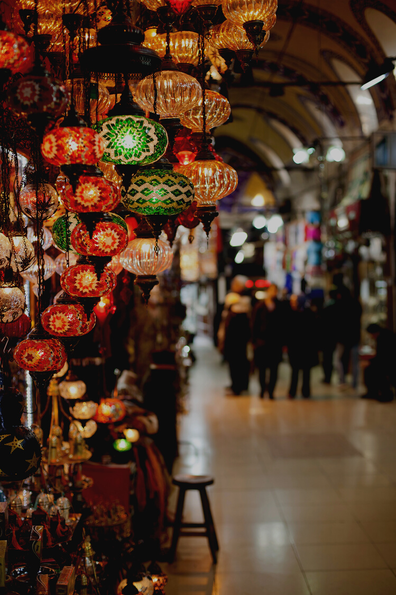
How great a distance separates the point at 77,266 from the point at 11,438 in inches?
24.5

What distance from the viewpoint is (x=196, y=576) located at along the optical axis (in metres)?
3.64

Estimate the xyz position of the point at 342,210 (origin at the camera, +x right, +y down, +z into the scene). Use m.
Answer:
(2.79, -1.68, 11.55)

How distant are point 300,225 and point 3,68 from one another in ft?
43.5

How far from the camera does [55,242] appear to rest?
2268 millimetres

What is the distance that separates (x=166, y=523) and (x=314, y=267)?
31.6 ft

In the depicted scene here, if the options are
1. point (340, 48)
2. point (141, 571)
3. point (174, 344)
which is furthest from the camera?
point (340, 48)

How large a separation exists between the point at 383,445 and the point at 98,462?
382 centimetres

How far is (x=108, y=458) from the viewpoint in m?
3.67

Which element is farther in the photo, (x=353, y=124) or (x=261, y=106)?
(x=261, y=106)

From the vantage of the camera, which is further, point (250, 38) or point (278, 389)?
point (278, 389)

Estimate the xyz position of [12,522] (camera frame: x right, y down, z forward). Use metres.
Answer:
(-0.73, 0.88, 2.35)

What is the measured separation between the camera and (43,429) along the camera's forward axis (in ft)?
11.5

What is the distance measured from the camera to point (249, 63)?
256cm

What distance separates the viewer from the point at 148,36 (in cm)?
268

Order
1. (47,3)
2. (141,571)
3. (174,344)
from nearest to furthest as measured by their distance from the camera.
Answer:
(47,3) → (141,571) → (174,344)

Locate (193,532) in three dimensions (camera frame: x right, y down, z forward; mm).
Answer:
(-28, 1528, 3900)

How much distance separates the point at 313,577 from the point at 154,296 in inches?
141

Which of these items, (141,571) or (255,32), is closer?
(255,32)

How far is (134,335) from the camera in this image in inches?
215

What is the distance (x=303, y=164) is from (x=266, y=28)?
495 inches

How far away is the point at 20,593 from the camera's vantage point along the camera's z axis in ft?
6.48

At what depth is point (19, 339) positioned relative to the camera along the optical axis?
2.31 metres
